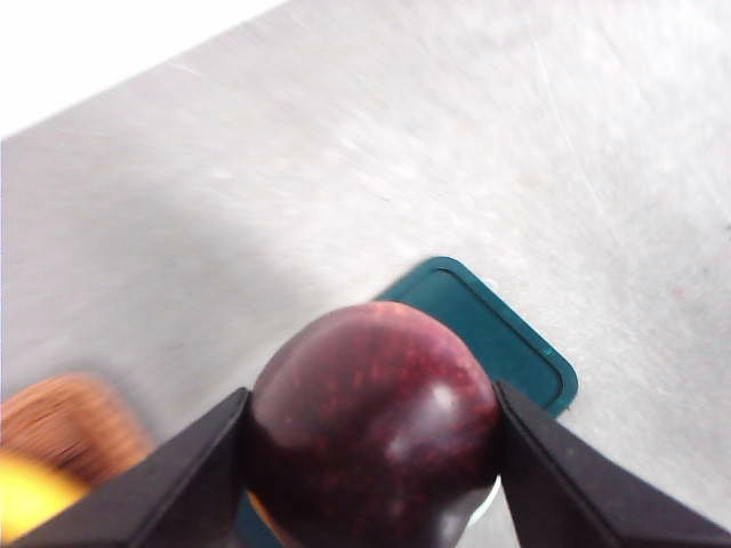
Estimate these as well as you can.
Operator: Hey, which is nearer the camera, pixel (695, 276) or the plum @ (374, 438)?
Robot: The plum @ (374, 438) is in front.
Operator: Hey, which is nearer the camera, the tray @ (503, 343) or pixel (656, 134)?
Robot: The tray @ (503, 343) is in front.
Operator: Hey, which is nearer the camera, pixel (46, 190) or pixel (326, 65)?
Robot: Pixel (46, 190) is in front.
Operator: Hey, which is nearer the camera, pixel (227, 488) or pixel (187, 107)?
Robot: Pixel (227, 488) is in front.
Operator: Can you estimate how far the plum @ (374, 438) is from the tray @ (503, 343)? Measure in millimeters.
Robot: Close to 346 millimeters.
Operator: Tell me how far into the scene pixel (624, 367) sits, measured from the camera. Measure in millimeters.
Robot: Roughly 423 millimeters.
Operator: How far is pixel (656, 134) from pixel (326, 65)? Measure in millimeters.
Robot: Close to 355 millimeters.
